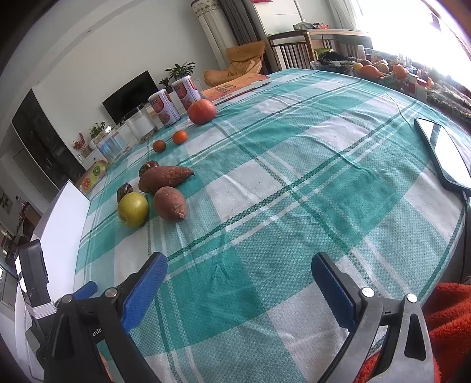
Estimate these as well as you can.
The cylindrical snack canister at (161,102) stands 111 mm high.
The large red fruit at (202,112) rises 51 mm from the tabletop.
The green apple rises 42 mm from the tabletop.
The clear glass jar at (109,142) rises 115 mm from the tabletop.
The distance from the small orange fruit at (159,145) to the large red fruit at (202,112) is 127 mm.
